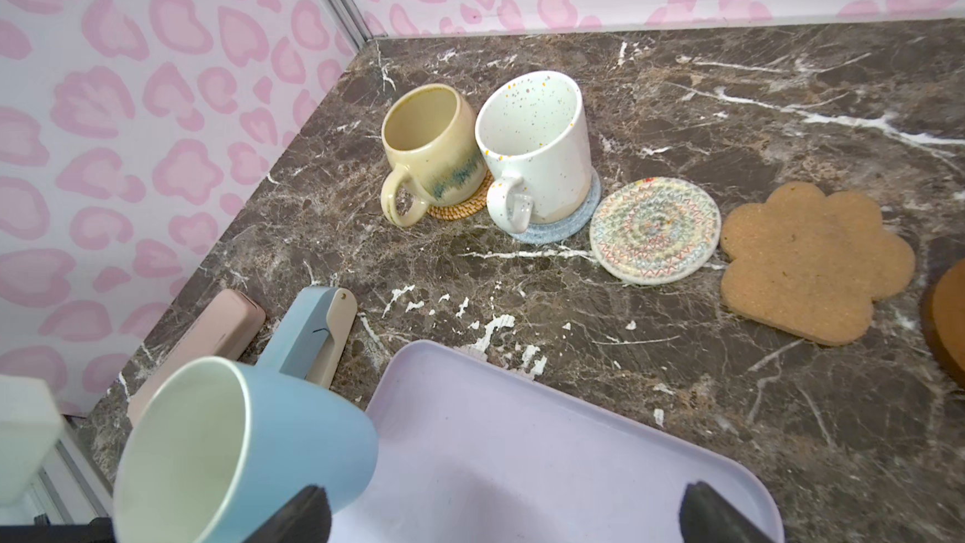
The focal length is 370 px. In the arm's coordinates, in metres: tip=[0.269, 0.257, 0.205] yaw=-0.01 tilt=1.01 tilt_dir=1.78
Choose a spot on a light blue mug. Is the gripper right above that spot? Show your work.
Light blue mug: pixel (244, 460)
Going straight down, the gripper lands at: (592, 508)
Error right in the image ~ -0.120 m
Error up in the image ~ 0.017 m
Image right, in the arm's axes = (cos(yaw), sin(yaw)) = (cos(-0.01), sin(-0.01)) = (1.000, -0.010)
Image up, in the arm's axes = (-sin(yaw), cos(yaw)) = (0.010, 1.000)
Move = error right * image right + error up * image up = -0.120 * (1.000, -0.010) + 0.017 * (0.010, 1.000) = (-0.120, 0.018) m
Goal = tip + move = (0.269, 0.257) + (-0.120, 0.018) = (0.149, 0.275) m
Length of the move = sqrt((-0.120)**2 + 0.018**2) = 0.121 m
Lined up (within 0.02 m)? 0.121 >= 0.02, so no
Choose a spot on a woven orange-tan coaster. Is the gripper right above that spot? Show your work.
Woven orange-tan coaster: pixel (462, 209)
Going straight down, the gripper lands at: (592, 508)
Error right in the image ~ -0.108 m
Error up in the image ~ 0.274 m
Image right, in the arm's axes = (cos(yaw), sin(yaw)) = (cos(-0.01), sin(-0.01)) = (1.000, -0.010)
Image up, in the arm's axes = (-sin(yaw), cos(yaw)) = (0.010, 1.000)
Move = error right * image right + error up * image up = -0.108 * (1.000, -0.010) + 0.274 * (0.010, 1.000) = (-0.105, 0.275) m
Goal = tip + move = (0.269, 0.257) + (-0.105, 0.275) = (0.164, 0.532) m
Length of the move = sqrt((-0.105)**2 + 0.275**2) = 0.294 m
Lined up (within 0.02 m)? 0.294 >= 0.02, so no
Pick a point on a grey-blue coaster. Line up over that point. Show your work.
Grey-blue coaster: pixel (568, 227)
Going straight down, the gripper lands at: (592, 508)
Error right in the image ~ 0.006 m, ignoring height (the point only appears left of the landing spot because of the viewpoint)
Error up in the image ~ 0.221 m
Image right, in the arm's axes = (cos(yaw), sin(yaw)) = (cos(-0.01), sin(-0.01)) = (1.000, -0.010)
Image up, in the arm's axes = (-sin(yaw), cos(yaw)) = (0.010, 1.000)
Move = error right * image right + error up * image up = 0.006 * (1.000, -0.010) + 0.221 * (0.010, 1.000) = (0.008, 0.221) m
Goal = tip + move = (0.269, 0.257) + (0.008, 0.221) = (0.277, 0.478) m
Length of the move = sqrt(0.008**2 + 0.221**2) = 0.221 m
Already lined up (within 0.02 m)? 0.221 >= 0.02, so no
